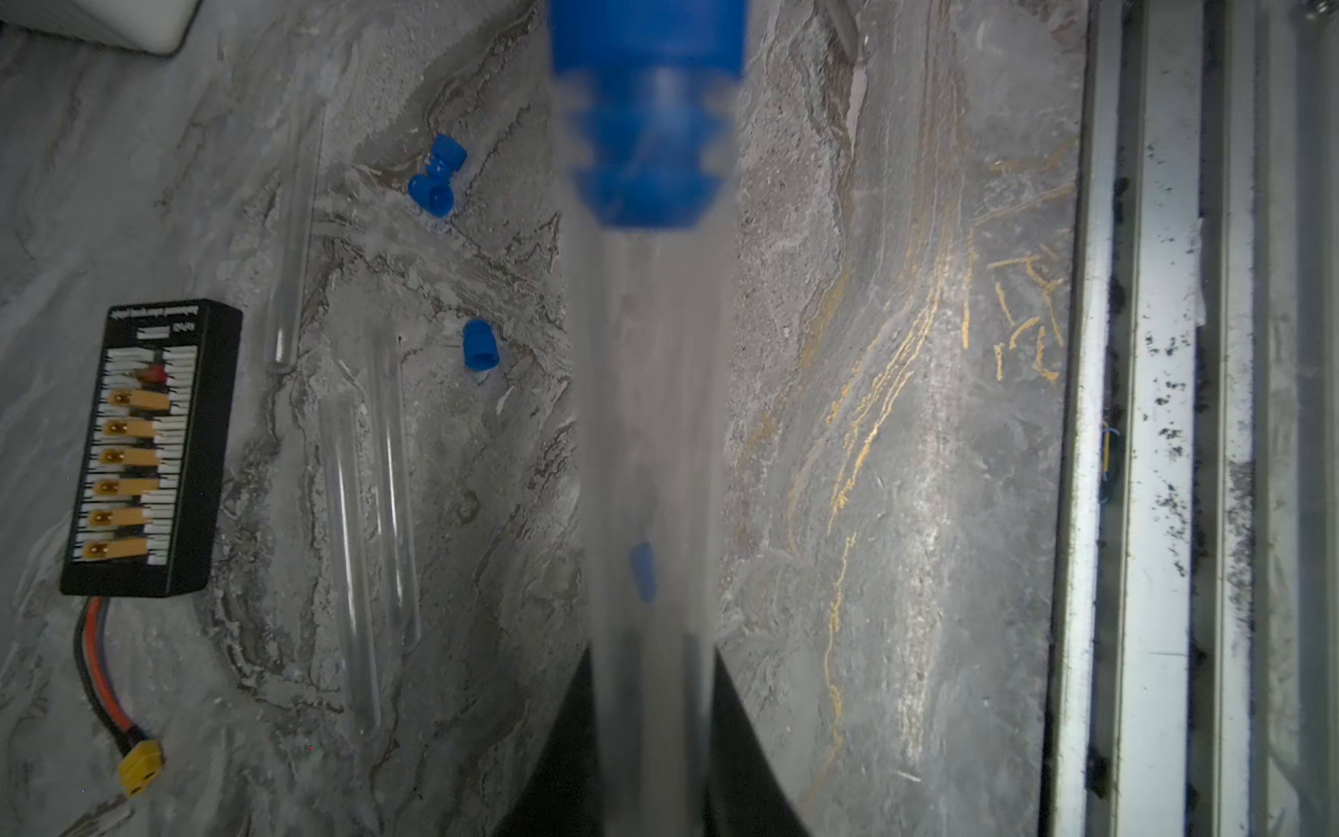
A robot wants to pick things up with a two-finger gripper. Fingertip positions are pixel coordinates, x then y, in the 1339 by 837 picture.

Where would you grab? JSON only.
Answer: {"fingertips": [[453, 349], [521, 347]]}

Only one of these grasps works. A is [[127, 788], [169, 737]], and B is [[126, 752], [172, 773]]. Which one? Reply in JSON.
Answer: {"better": "A", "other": "slips"}

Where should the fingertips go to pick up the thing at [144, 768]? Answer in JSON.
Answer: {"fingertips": [[116, 827], [179, 699]]}

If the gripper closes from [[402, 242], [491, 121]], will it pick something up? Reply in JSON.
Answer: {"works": true}

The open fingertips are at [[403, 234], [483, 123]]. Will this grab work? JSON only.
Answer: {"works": true}

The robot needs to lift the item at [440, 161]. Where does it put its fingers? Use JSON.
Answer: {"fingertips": [[418, 167], [470, 194]]}

